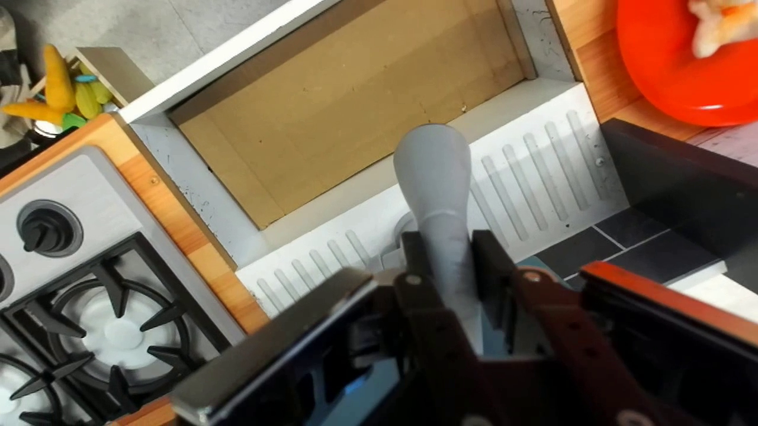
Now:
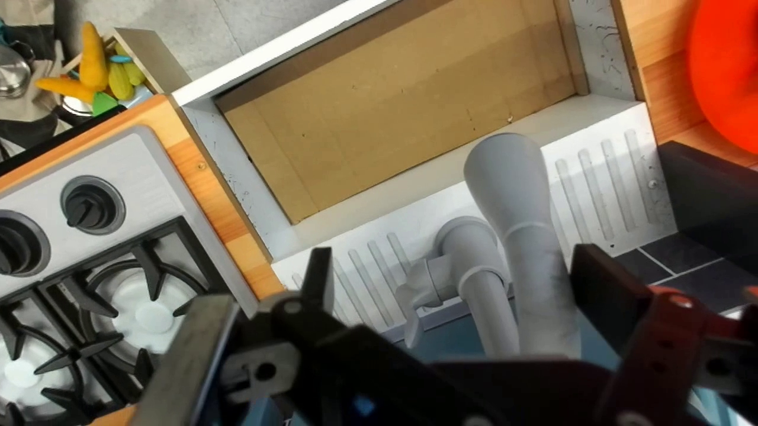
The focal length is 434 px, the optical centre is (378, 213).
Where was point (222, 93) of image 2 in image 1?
[175, 106]
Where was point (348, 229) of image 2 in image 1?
[307, 230]
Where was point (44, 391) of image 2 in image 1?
[22, 416]
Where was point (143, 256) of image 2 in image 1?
[103, 275]
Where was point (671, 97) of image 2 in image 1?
[608, 75]
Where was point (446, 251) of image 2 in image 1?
[400, 244]
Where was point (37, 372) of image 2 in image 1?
[12, 397]
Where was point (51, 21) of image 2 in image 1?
[13, 46]
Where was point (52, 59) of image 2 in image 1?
[19, 84]
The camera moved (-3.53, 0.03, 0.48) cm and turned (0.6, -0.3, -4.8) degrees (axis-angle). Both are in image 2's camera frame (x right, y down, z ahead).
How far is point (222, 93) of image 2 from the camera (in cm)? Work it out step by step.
Match in image 1: (175, 106)
Lens distortion: small
Without the rotation = (175, 106) rotated by (-0.6, 0.3, 4.8) degrees = (188, 95)
Disparity in x = 188 - 222 = -34 px
Pixels from centre = 188 - 378 = -190 px
Depth = (focal length * move right - pixels from centre * move ahead) / disparity = (434 * (-3.53) - (-190) * 0.48) / (-34) = (-1532.02 - (-91.2)) / (-34) = -1440.82 / (-34) = 42.4 cm
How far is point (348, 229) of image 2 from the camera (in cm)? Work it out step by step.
Match in image 1: (307, 230)
Lens distortion: small
Without the rotation = (307, 230) rotated by (-0.6, 0.3, 4.8) degrees = (308, 229)
Disparity in x = 308 - 348 = -40 px
Pixels from centre = 308 - 378 = -70 px
Depth = (focal length * move right - pixels from centre * move ahead) / disparity = (434 * (-3.53) - (-70) * 0.48) / (-40) = (-1532.02 - (-33.6)) / (-40) = -1498.42 / (-40) = 37.5 cm
